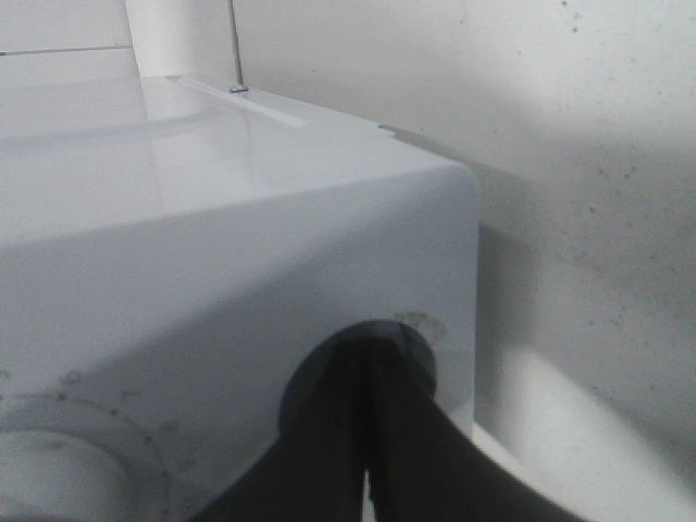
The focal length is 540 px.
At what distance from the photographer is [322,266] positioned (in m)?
0.100

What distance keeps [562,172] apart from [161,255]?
0.079 m

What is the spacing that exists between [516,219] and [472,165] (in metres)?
0.019

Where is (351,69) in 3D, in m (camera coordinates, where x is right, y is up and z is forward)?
(0.001, 0.060, 0.191)

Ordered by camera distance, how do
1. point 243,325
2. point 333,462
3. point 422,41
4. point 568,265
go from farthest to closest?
point 422,41
point 568,265
point 243,325
point 333,462

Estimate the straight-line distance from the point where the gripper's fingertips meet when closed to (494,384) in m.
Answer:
0.048

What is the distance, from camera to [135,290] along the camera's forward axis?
8.6cm

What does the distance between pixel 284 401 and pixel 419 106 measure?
94 mm

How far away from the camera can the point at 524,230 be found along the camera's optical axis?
12.6 centimetres

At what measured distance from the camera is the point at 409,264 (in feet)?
0.360

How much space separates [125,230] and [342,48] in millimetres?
134

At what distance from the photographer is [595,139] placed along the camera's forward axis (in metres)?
0.102

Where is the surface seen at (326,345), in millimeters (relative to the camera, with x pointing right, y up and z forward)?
(-4, -20, 105)

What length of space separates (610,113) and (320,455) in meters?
0.077

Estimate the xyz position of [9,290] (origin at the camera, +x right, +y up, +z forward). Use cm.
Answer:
(-4.8, -0.7, 7.8)

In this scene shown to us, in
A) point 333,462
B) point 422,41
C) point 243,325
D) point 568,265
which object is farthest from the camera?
point 422,41

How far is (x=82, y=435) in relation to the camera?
0.281ft

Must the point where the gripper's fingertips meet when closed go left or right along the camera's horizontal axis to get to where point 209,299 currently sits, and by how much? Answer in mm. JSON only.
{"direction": "left", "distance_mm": 24}

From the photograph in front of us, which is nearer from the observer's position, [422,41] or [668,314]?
[668,314]

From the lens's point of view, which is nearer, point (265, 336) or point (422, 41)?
point (265, 336)

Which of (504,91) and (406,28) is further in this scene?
(406,28)

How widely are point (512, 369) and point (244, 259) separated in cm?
8.1

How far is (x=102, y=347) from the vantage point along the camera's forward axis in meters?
0.084

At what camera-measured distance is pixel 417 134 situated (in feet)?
0.518

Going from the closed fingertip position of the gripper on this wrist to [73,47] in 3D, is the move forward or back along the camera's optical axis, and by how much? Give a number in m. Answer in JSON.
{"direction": "forward", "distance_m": 0.520}

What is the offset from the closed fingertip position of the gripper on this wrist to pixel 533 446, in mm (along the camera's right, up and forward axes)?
(46, -20, 17)

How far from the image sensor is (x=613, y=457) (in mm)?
115
